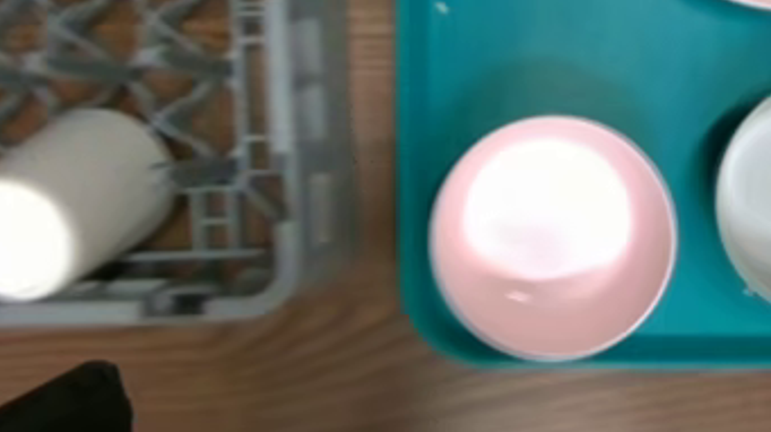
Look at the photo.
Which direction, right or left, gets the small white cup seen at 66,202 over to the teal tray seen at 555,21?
Right.
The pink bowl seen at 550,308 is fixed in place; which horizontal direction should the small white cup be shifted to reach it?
Right.
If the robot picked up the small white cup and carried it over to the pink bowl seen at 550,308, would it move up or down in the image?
Down.
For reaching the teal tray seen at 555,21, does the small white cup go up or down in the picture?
Up.
